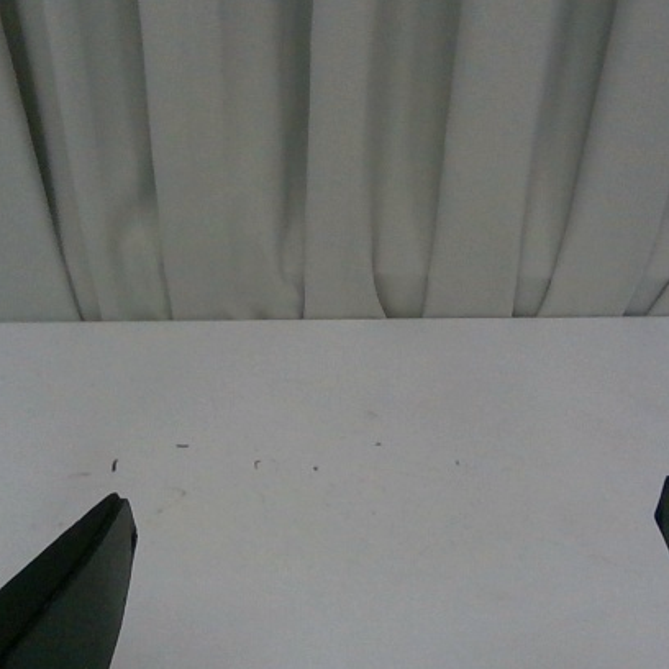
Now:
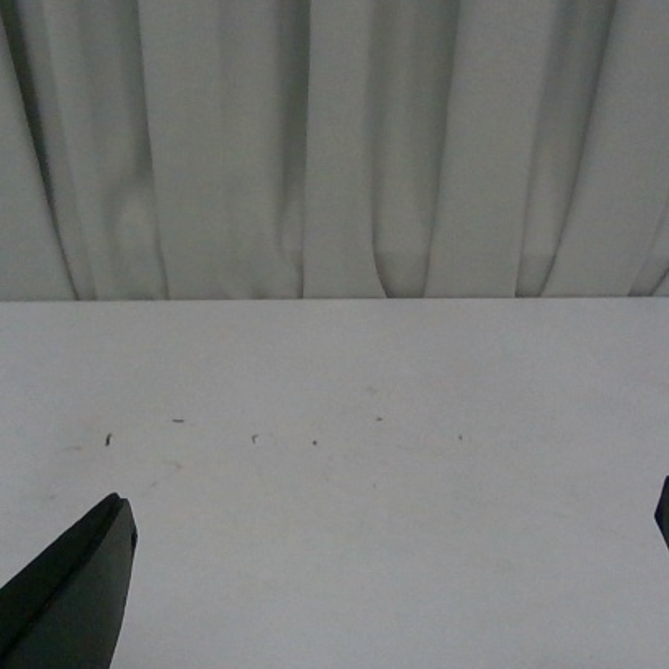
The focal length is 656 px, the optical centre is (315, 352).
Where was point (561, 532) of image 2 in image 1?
[558, 553]
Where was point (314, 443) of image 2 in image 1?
[314, 463]
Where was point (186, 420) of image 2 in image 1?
[188, 440]
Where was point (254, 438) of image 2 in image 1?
[256, 458]
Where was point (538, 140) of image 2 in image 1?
[535, 164]
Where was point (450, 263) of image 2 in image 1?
[448, 283]
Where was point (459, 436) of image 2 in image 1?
[458, 457]
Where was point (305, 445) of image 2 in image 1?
[306, 465]
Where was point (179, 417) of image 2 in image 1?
[182, 437]
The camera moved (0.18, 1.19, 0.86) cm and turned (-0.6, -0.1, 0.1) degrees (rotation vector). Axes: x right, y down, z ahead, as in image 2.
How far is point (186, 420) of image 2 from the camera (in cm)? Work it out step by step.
In image 1: (188, 440)
Lens distortion: small
Corrected for the turn = (188, 440) rotated by (0.6, 0.1, -0.1) degrees = (190, 433)
Shift in y = 433 - 420 = 13 px
Pixels from centre = 433 - 352 = 81 px
Depth = (focal length * move down - pixels from centre * move ahead) / shift = (656 * 1.19 - 81 * 0.86) / 13 = (780.64 - 69.66) / 13 = 710.98 / 13 = 54.7 cm
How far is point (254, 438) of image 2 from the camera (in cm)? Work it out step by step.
In image 1: (256, 458)
Lens distortion: small
Corrected for the turn = (256, 458) rotated by (0.6, 0.1, -0.1) degrees = (257, 451)
Shift in y = 451 - 438 = 13 px
Pixels from centre = 451 - 352 = 99 px
Depth = (focal length * move down - pixels from centre * move ahead) / shift = (656 * 1.19 - 99 * 0.86) / 13 = (780.64 - 85.14) / 13 = 695.5 / 13 = 53.5 cm
